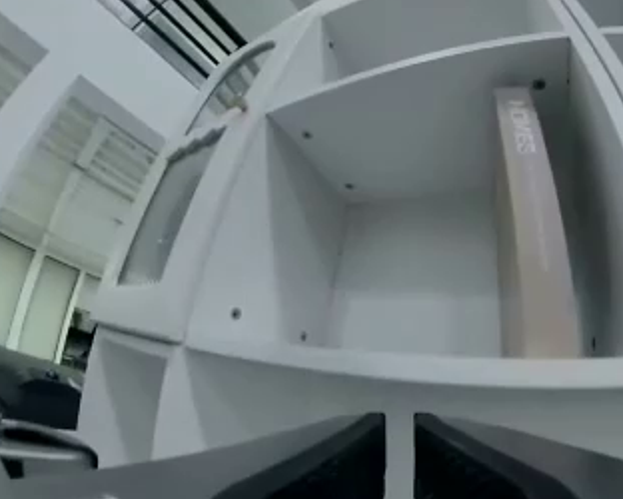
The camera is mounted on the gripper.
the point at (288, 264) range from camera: 43.9 cm
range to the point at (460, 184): 44.0 cm
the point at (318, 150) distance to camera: 47.1 cm
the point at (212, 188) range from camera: 37.8 cm
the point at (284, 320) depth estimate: 42.0 cm
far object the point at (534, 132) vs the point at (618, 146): the point at (534, 132)
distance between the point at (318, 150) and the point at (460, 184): 23.5 cm
